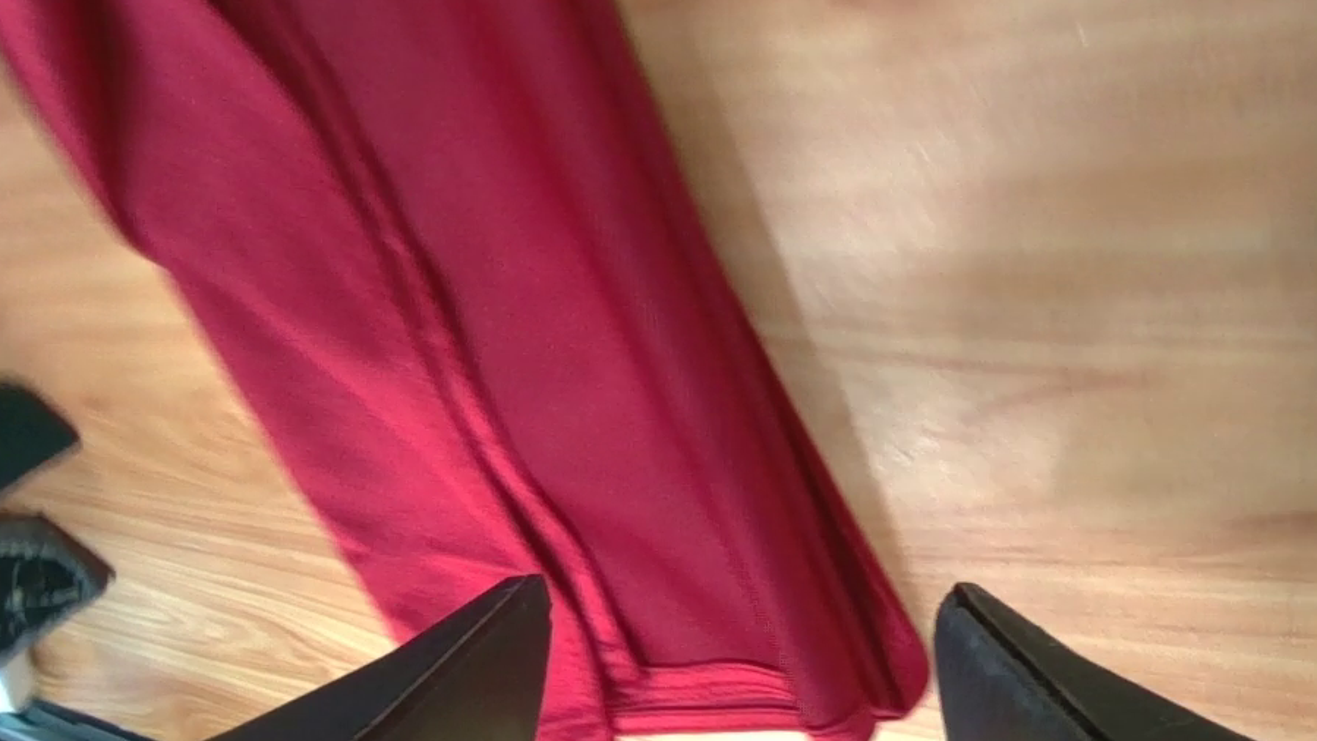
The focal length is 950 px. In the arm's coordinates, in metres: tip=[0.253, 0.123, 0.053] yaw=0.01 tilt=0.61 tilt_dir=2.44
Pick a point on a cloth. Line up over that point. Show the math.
Cloth: at (364, 141)
Where the gripper would land: (847, 478)
Offset right in the image ≈ -0.113 m
Offset up in the image ≈ 0.057 m
Image right, in the arm's axes = (cos(yaw), sin(yaw)) = (cos(0.01), sin(0.01)) = (1.000, 0.010)
Image up, in the arm's axes = (-sin(yaw), cos(yaw)) = (-0.010, 1.000)
Move = offset right × image right + offset up × image up = -0.113 × (1.000, 0.010) + 0.057 × (-0.010, 1.000) = (-0.114, 0.056) m
Goal = tip + move = (0.253, 0.123) + (-0.114, 0.056) = (0.139, 0.179) m
Distance to move = √((-0.114)² + 0.056²) = 0.127 m
Lined up before the move (within 0.02 m)? 0.127 ≥ 0.02, so no
